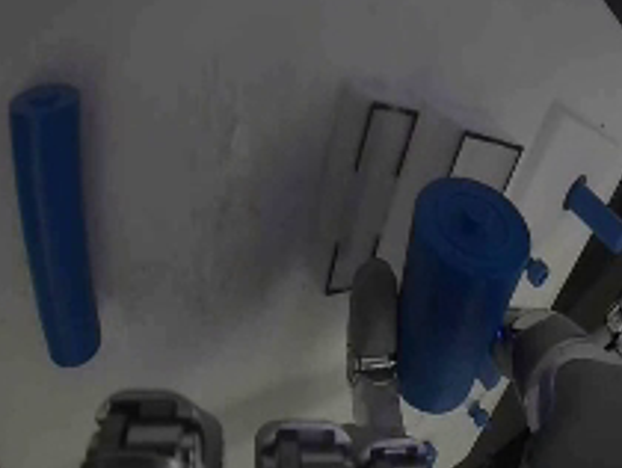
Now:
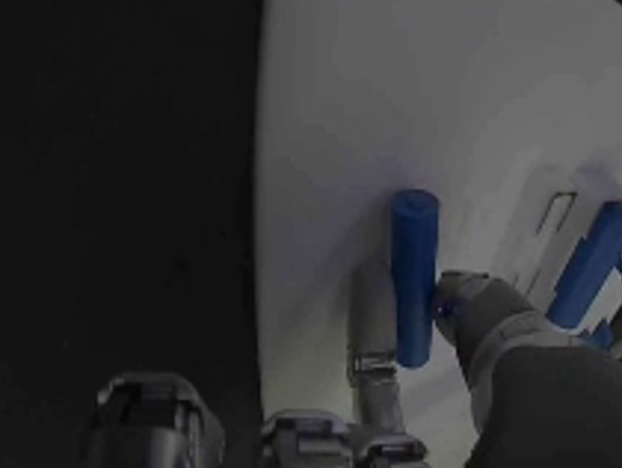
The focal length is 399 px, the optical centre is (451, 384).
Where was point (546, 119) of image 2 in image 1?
out of view
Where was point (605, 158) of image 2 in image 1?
[481, 88]
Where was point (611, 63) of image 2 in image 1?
out of view
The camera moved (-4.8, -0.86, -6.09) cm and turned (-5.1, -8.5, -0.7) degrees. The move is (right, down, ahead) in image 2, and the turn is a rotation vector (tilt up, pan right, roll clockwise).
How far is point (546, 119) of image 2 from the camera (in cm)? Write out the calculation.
Same point in image 1: out of view, so can't triangulate
Estimated depth ≈ 14.1 cm
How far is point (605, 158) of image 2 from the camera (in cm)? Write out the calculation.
Same point in image 1: (481, 88)
Lens distortion: too large to triangulate
Estimated depth ≈ 18.7 cm
